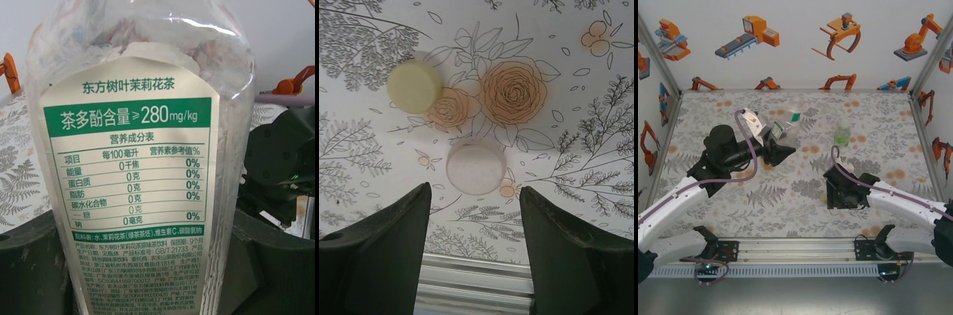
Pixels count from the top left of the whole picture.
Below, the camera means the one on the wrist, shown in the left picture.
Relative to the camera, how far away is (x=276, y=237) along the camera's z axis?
0.077 m

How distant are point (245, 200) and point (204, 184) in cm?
28.2

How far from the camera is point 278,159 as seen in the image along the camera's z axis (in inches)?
9.14

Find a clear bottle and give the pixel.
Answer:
[134, 164]

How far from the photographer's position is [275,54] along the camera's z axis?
67.5cm

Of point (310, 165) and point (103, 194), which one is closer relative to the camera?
point (103, 194)

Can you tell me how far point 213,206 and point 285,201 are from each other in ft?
0.958

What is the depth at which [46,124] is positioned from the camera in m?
0.059

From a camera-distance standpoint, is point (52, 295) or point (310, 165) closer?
point (52, 295)

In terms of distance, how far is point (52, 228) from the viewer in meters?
0.078

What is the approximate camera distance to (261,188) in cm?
32.7

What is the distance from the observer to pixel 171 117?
63mm

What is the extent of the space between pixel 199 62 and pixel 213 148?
2.1cm

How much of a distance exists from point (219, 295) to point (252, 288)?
0.022m

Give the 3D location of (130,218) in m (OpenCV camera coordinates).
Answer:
(-0.007, 0.017, 0.070)

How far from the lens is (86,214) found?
0.224ft

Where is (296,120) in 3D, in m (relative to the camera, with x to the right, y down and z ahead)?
(0.115, -0.030, 0.218)

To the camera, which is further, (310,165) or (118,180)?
(310,165)
